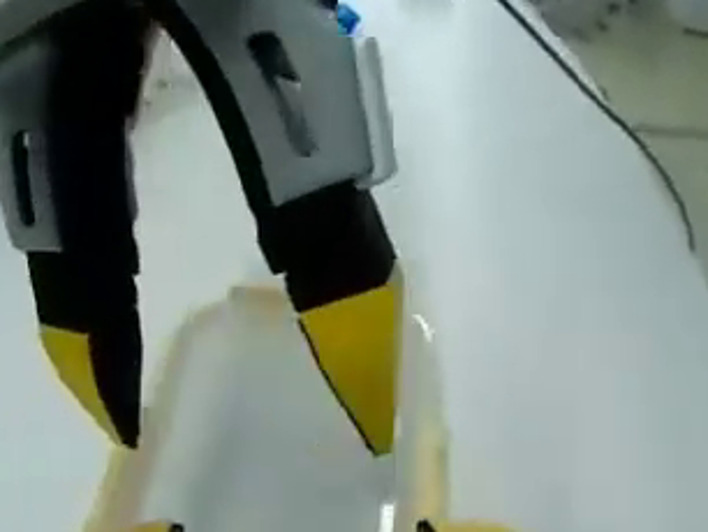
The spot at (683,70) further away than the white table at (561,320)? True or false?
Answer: true
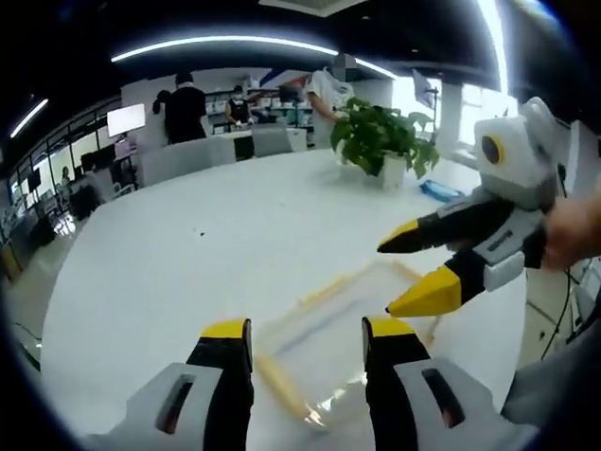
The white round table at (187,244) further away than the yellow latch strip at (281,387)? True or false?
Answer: true
